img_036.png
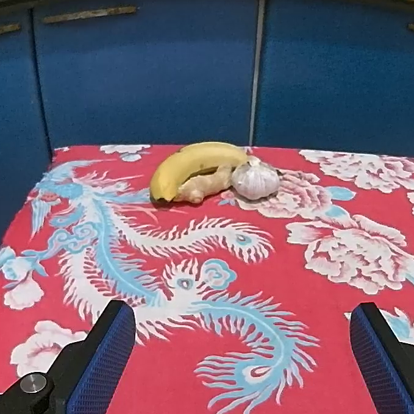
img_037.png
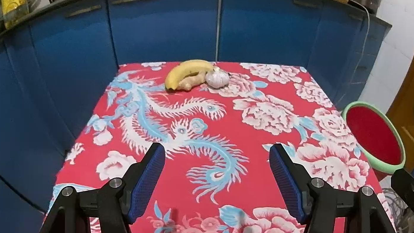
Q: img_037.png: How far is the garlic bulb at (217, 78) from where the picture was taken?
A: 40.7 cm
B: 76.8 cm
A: A: 40.7 cm
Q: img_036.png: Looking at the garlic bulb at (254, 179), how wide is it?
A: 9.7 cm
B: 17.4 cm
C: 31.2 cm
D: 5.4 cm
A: D: 5.4 cm
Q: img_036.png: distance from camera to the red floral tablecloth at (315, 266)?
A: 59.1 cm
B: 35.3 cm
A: B: 35.3 cm
